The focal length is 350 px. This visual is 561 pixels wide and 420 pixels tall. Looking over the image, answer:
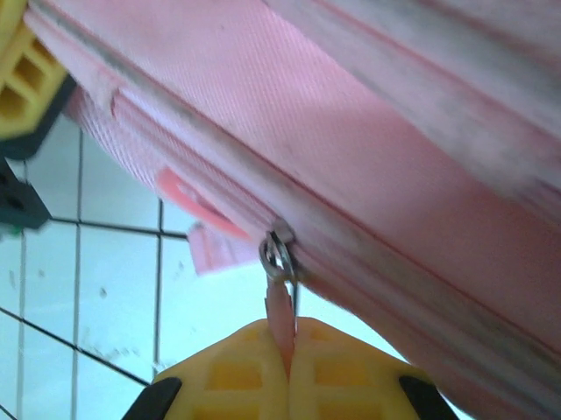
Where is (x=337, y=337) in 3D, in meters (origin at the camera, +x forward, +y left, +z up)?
(0.079, -0.013, -0.028)

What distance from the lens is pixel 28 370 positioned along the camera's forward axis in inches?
12.64

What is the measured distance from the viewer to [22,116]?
0.377ft

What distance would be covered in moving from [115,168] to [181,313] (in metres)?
0.12

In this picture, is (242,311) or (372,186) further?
(242,311)

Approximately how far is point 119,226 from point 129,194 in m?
0.03

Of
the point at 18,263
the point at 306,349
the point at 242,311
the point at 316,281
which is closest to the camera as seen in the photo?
the point at 306,349

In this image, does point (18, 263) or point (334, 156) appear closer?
point (334, 156)

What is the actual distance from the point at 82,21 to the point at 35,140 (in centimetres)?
4.9

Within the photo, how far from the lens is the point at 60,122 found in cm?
28.9

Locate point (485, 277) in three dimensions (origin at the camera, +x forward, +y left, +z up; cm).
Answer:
(8.2, -4.9, -1.5)

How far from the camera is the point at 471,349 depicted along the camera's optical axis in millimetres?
81

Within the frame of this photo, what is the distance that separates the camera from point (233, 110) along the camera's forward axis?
9.6 centimetres

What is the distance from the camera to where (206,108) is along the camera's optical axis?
9.8cm

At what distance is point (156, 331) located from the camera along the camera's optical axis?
21.9 cm

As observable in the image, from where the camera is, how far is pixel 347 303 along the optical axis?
0.10 meters

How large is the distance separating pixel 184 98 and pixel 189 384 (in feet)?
0.24
